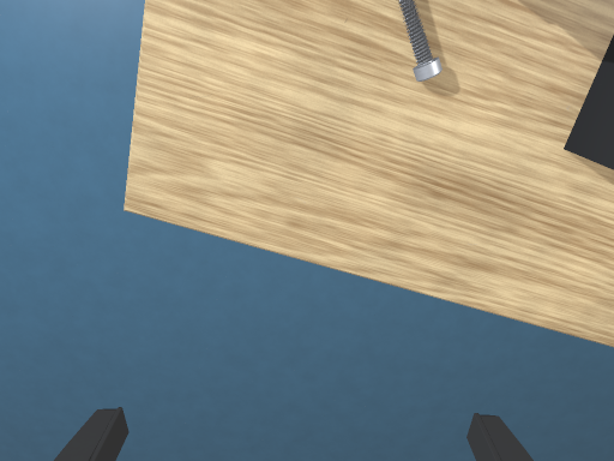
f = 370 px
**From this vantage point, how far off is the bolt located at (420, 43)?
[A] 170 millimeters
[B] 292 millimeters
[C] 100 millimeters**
[A]

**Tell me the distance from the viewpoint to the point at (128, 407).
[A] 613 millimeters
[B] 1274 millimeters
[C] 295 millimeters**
[B]

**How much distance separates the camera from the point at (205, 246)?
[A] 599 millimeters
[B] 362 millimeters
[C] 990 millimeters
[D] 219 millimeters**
[C]

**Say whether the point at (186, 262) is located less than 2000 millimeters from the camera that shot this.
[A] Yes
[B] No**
[A]

